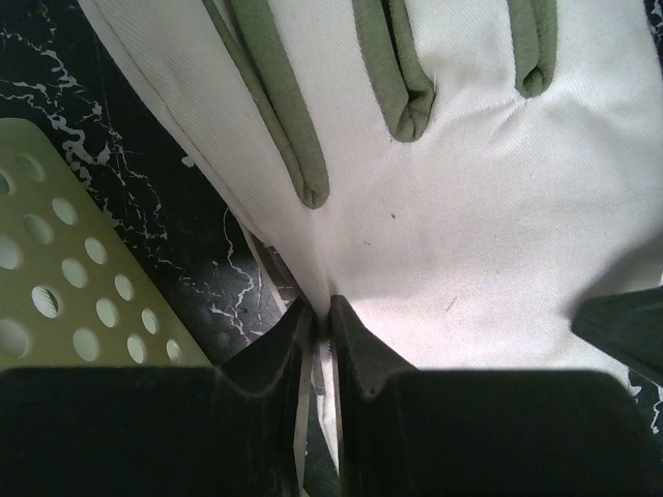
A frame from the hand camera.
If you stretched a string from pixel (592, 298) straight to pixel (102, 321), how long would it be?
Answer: Approx. 16.2 centimetres.
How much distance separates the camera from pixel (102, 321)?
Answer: Approx. 12.2 centimetres.
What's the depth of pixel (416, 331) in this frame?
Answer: Approx. 15.5 centimetres.
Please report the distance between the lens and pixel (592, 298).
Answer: Approx. 14.1 centimetres.
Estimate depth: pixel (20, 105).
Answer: Approx. 12.9 centimetres.
